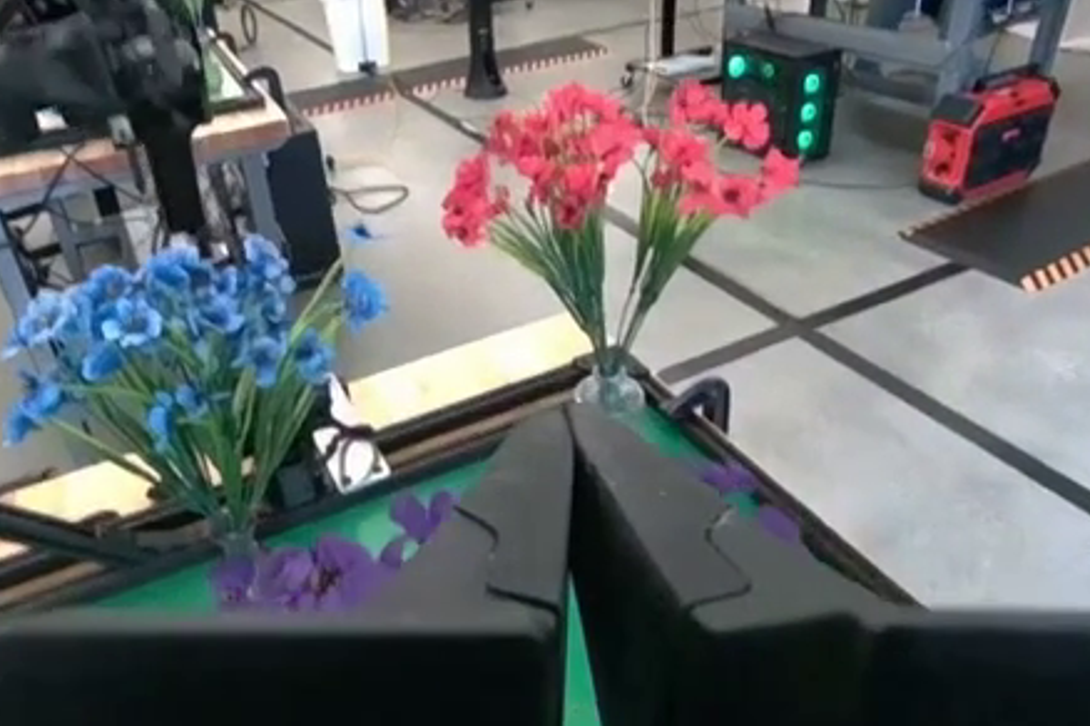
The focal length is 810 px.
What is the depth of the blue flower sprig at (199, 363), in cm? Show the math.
Physical size: about 19.3 cm
Edge pixels: (34, 300), (313, 407)
Apparent size = sqrt((313 - 34)^2 + (407 - 300)^2) = 299 px
Depth = focal length * physical size / apparent size = 810 * 19.3 / 299 = 52.3 cm
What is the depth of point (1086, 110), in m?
3.62
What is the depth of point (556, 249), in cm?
62.4
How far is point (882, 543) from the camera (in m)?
1.67
